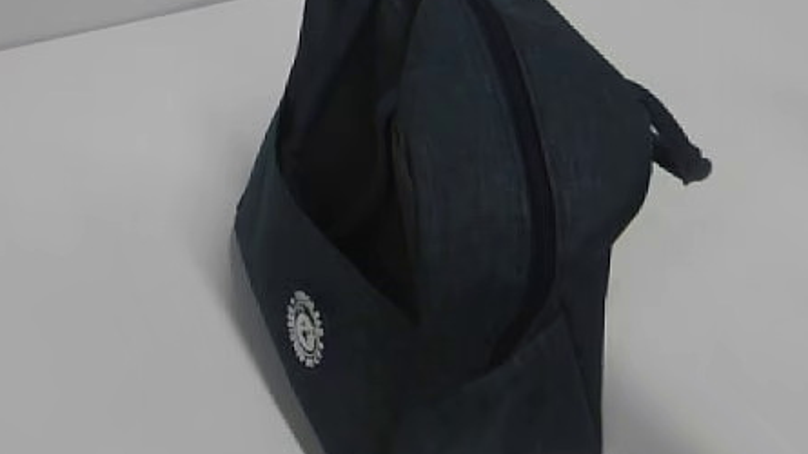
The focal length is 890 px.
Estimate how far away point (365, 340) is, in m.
0.35
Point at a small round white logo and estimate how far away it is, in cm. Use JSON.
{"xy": [305, 325], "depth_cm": 38.0}
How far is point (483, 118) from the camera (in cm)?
32.8
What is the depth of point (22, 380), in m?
0.42
